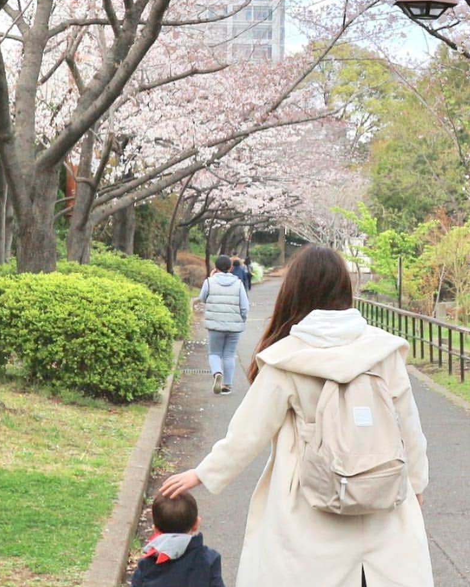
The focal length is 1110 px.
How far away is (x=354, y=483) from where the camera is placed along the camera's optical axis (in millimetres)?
3460

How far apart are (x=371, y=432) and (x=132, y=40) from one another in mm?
9574

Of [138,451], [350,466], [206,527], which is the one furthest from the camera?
[138,451]

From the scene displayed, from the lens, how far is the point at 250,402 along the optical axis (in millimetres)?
3720

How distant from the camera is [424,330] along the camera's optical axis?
25.9m

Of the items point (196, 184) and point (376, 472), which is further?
point (196, 184)

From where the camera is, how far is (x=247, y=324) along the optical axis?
3044 cm

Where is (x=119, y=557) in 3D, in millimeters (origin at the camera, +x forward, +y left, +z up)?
(5930, 615, -1406)

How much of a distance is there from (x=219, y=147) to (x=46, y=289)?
36.5ft

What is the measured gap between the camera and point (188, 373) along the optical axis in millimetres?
17233

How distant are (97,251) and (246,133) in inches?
461

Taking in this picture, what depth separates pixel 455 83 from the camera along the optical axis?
40.0 m

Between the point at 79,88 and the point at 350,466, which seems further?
the point at 79,88

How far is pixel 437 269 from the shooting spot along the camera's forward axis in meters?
30.2

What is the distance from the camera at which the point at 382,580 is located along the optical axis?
3.64 metres

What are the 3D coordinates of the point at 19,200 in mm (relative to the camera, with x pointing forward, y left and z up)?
(13825, 2660, 1144)

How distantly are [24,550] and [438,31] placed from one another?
41.8 feet

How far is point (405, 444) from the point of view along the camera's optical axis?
3.74 metres

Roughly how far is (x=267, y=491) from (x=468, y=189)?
23.0 meters

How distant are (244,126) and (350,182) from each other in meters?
32.9

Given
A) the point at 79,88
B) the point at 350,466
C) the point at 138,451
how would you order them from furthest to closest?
the point at 79,88
the point at 138,451
the point at 350,466

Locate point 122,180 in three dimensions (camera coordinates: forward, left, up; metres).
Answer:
(28.91, 2.90, 2.93)

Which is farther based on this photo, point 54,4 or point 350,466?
point 54,4
